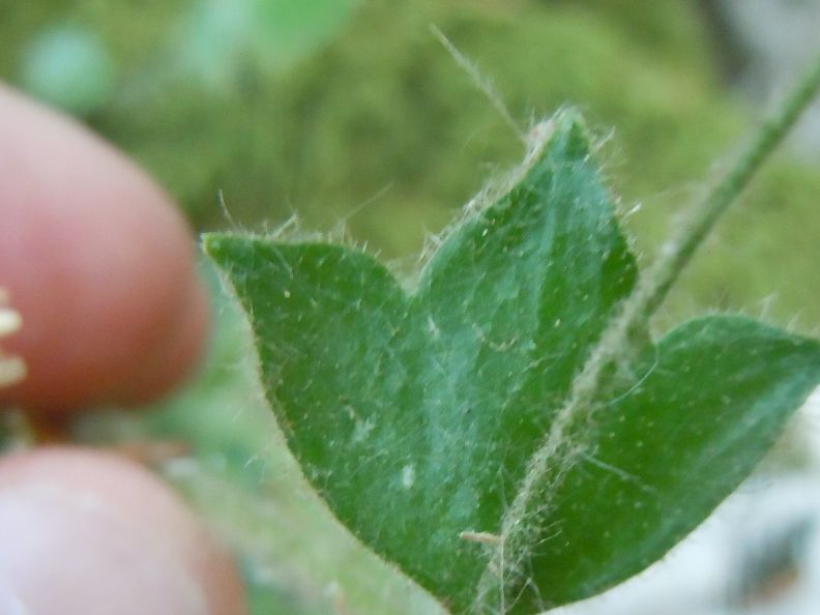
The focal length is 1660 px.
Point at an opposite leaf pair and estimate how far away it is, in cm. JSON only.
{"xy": [501, 389], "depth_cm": 6.5}
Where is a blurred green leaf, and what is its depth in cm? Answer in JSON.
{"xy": [68, 69], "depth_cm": 14.3}
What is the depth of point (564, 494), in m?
0.066
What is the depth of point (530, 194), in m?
0.064
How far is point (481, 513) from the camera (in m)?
0.065
